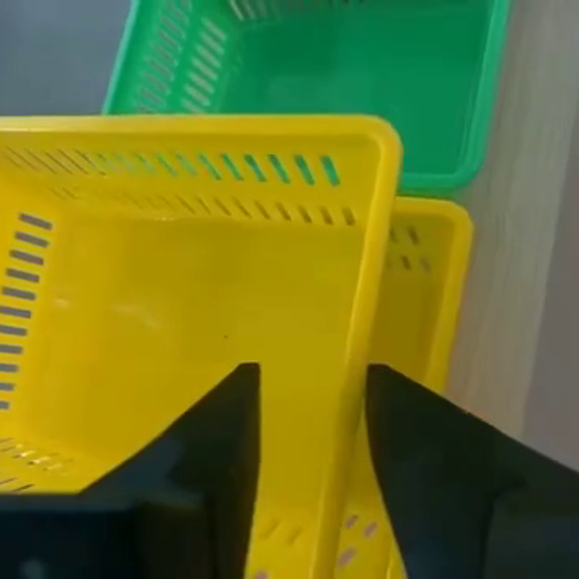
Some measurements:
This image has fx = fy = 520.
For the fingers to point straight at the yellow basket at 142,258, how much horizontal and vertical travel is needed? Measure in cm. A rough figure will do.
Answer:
6 cm left and 0 cm up in the tool frame.
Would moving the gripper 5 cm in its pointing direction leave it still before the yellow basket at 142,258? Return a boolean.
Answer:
True
